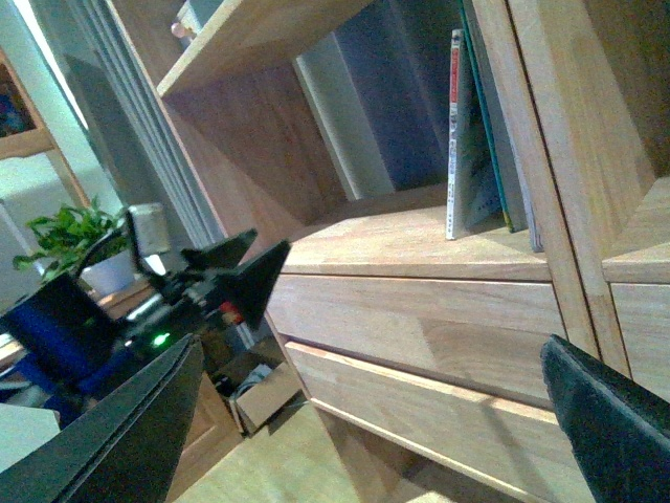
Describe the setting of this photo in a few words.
Indoors, beside wooden shelving
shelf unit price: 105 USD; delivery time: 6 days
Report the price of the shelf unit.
105 USD
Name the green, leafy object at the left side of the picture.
A potted plant
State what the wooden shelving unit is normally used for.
It is used for storing and displaying things such as books.
Estimate how far from the lens the books at pixel <466, 136> is. [metres]
0.408
